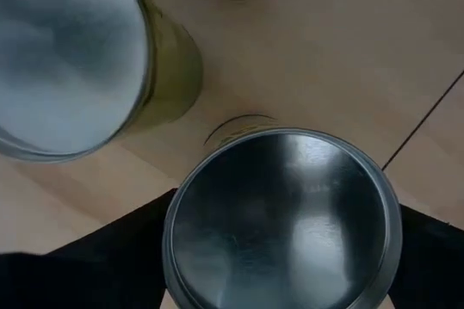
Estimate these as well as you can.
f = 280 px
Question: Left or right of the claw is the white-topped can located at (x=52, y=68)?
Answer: My answer: left.

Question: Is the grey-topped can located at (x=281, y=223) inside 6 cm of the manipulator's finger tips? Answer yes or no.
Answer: yes

